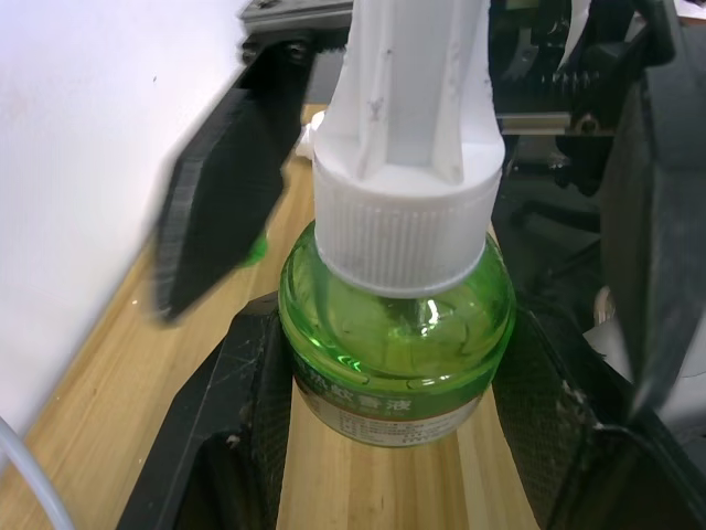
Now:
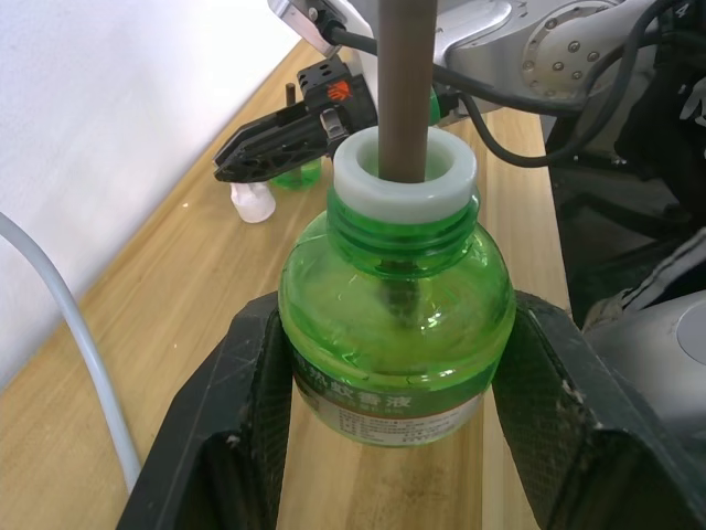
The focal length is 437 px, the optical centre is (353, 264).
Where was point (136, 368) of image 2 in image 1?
[100, 495]
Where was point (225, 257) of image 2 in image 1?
[181, 352]
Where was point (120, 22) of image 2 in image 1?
[39, 136]
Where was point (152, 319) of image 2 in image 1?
[113, 436]
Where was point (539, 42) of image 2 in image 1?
moved
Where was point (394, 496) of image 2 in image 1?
out of view
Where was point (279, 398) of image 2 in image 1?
on the gripper
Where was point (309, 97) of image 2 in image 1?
moved
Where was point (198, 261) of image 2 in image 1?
[153, 361]
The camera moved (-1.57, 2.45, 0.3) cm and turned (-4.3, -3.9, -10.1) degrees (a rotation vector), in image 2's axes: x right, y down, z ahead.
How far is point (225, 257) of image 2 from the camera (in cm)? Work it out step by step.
Same point in image 1: (181, 352)
Lens distortion: small
Without the rotation = (181, 352) rotated by (4.3, 3.9, 10.1) degrees = (206, 289)
Shift in y = 289 − 257 = 32 px
Pixels from centre = 289 − 264 = 25 px
Depth = (focal length × move down − pixels from centre × move ahead) / shift = (437 × 2.45 − 25 × 0.3) / 32 = (1070.65 − 7.5) / 32 = 1063.15 / 32 = 33.2 cm
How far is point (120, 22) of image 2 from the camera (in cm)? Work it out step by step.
Same point in image 1: (39, 136)
Lens distortion: small
Without the rotation = (39, 136) rotated by (4.3, 3.9, 10.1) degrees = (103, 56)
Shift in y = 56 − 22 = 34 px
Pixels from centre = 56 − 264 = -208 px
Depth = (focal length × move down − pixels from centre × move ahead) / shift = (437 × 2.45 − (-208) × 0.3) / 34 = (1070.65 − (-62.4)) / 34 = 1133.05 / 34 = 33.3 cm
